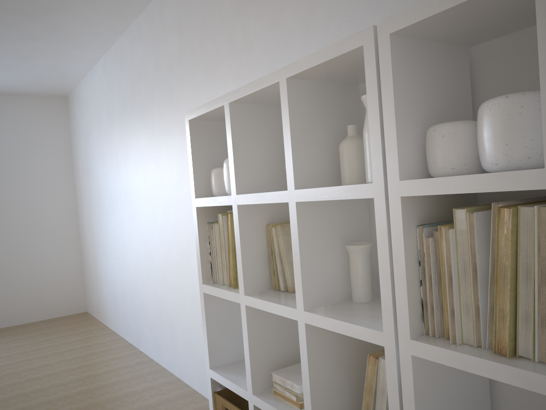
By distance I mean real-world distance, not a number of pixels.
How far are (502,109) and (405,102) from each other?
0.86 ft

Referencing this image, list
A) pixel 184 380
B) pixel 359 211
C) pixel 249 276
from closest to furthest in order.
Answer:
1. pixel 359 211
2. pixel 249 276
3. pixel 184 380

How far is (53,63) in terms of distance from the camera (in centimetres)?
466

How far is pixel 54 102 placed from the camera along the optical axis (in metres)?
6.00

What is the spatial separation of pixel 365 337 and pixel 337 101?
32.4 inches

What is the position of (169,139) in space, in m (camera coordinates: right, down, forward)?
(-0.74, -0.52, 3.36)

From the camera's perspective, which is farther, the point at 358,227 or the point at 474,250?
the point at 358,227

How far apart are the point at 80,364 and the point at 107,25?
9.37 ft

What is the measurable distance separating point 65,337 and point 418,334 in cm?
468

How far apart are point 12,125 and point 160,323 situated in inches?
139

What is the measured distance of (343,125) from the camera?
1.70 m

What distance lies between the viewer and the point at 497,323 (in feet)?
3.45

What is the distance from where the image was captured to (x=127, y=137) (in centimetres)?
415

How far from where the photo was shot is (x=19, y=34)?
3841 millimetres

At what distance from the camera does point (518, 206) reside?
1005 mm

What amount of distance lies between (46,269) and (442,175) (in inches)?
229

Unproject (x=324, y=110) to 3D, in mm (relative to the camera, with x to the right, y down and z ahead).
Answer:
(179, -356, 1648)

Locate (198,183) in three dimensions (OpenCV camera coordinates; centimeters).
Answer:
(-35, -14, 225)

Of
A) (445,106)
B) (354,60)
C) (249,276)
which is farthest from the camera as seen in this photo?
(249,276)

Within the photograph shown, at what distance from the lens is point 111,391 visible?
11.3ft

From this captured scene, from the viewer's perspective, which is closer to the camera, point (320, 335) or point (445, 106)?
point (445, 106)

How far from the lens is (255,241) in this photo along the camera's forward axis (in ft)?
6.40

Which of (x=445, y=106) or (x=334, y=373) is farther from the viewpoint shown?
(x=334, y=373)
